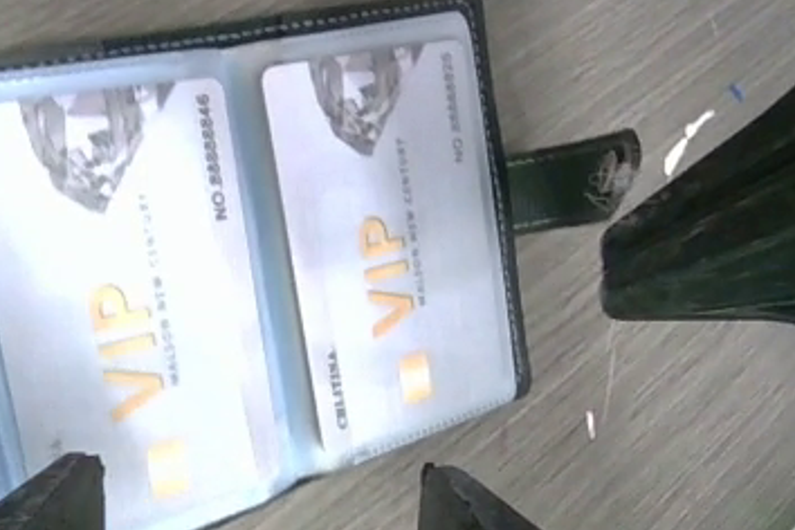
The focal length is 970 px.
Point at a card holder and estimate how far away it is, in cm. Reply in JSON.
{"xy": [165, 232], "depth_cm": 19.0}
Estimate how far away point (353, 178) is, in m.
0.212
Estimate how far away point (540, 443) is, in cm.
27.0
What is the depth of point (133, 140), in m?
0.184
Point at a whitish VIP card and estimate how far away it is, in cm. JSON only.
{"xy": [376, 120], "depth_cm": 21.2}
